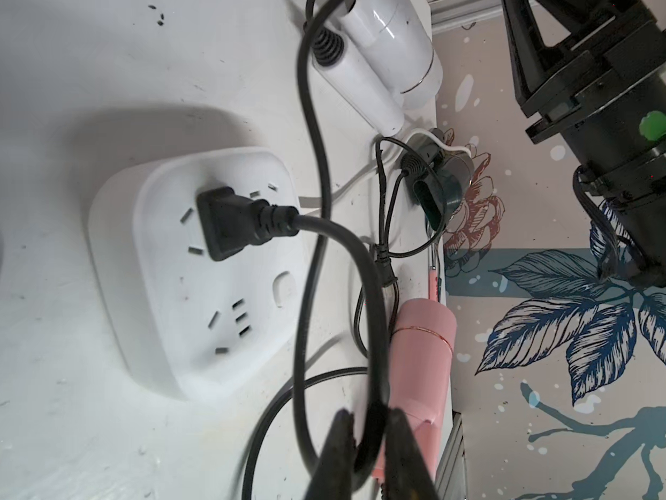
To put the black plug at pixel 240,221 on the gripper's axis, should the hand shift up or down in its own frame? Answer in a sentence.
To aim directly at the black plug at pixel 240,221, the end effector must shift, in its own frame, up.

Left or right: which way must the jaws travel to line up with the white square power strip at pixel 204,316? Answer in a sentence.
Aligning the TCP with the white square power strip at pixel 204,316 requires a shift to the left.

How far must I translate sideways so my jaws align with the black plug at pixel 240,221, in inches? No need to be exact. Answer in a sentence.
To be in line with the black plug at pixel 240,221, the fingertips should slide 2 in left.

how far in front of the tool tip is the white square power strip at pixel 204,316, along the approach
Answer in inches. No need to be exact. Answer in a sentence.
In the gripper's forward direction, the gap from the tips to the white square power strip at pixel 204,316 measures 2 in.

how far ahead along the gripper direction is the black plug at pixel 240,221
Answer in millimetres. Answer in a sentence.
The gripper's remaining advance to be level with the black plug at pixel 240,221 is 64 mm.

